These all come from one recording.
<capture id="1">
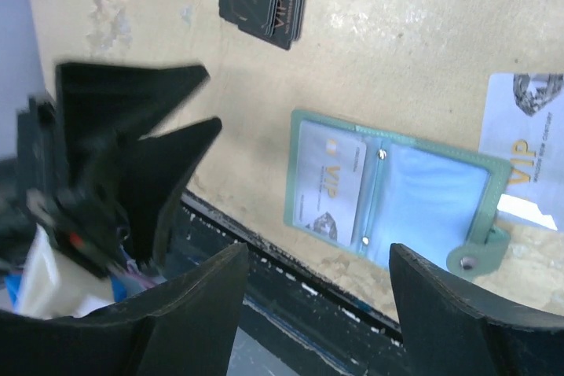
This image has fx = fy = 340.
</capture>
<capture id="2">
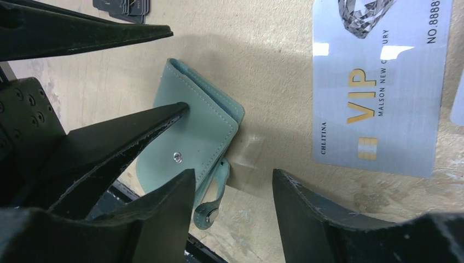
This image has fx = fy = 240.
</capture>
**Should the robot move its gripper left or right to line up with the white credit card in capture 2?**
Right

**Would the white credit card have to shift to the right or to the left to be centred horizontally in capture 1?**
Left

